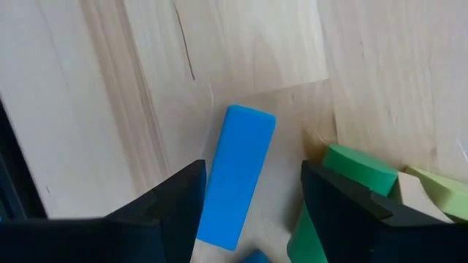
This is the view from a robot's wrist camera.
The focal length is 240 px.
Operator: From fingertips to the green block, what's the distance (inches)? Tell me briefly.
Robot: Something like 1.7in.
Operator: From fingertips to the blue bar, what's the distance (inches)? Tell me briefly.
Robot: Something like 0.5in.
